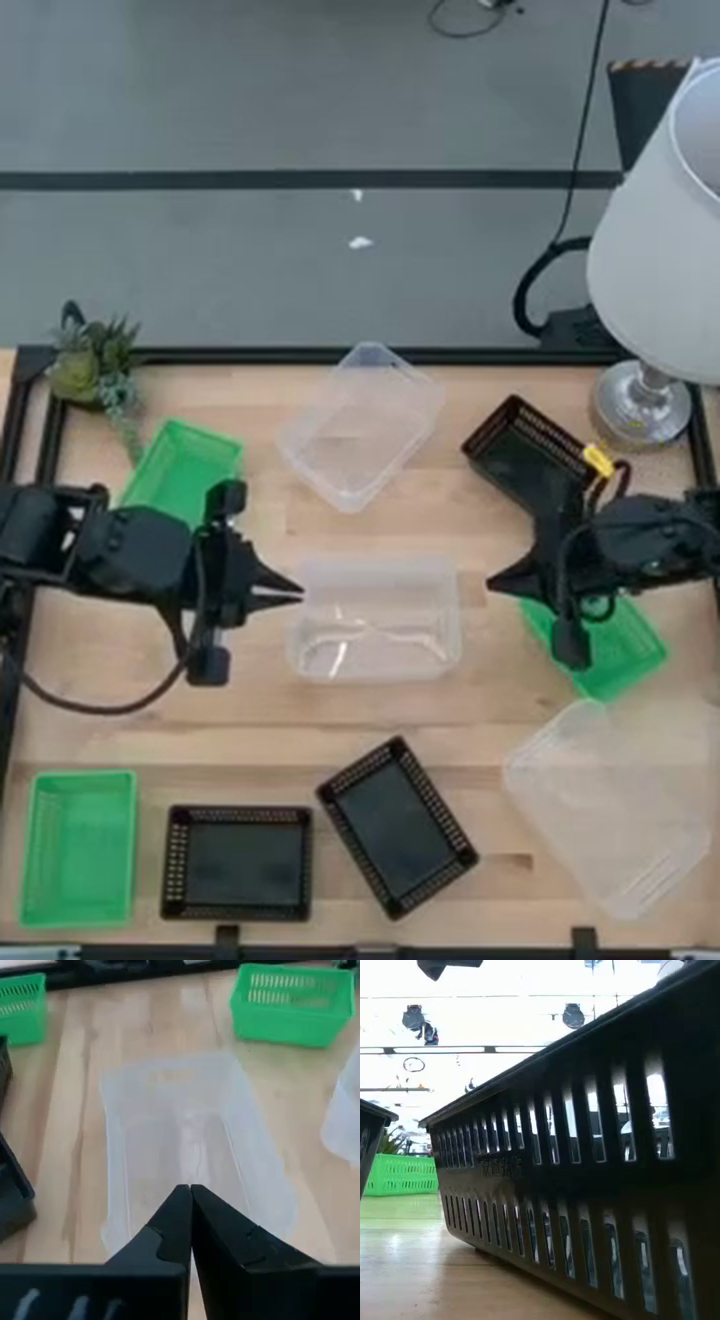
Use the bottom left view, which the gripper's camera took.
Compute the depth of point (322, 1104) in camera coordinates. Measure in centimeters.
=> Roughly 38.4 cm
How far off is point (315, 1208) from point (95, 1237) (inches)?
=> Roughly 8.1 in
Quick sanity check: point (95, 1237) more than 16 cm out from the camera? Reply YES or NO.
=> YES
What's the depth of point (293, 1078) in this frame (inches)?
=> Roughly 16.1 in
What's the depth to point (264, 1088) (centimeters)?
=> Roughly 40.1 cm
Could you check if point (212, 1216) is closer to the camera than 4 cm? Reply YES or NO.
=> NO
